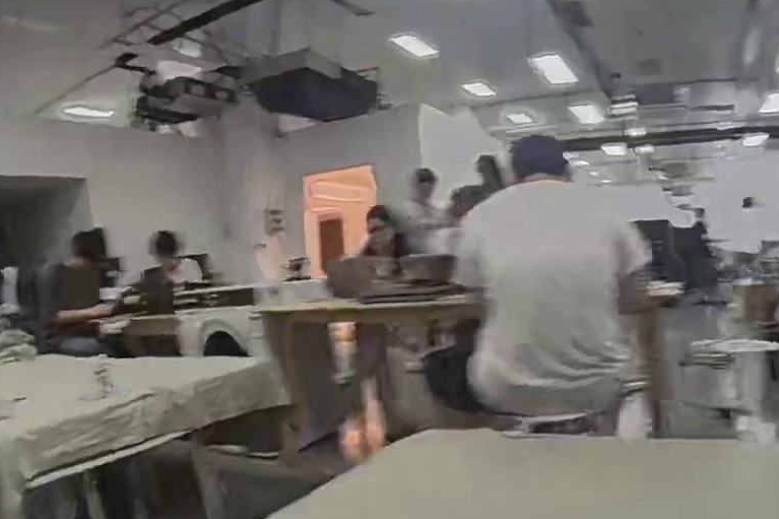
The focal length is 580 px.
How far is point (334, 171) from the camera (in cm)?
769.1
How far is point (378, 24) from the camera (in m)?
7.79
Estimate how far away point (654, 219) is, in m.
7.75
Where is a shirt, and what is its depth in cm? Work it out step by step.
Position in the image: (548, 251)
Edge pixels: (553, 181), (553, 413)
Span in the image = 413 - 181 = 232 px
Physical span ≈ 64.8 cm
Distance from the camera = focal length · physical span / span in the image = 580 · 64.8 / 232 = 162.0 cm
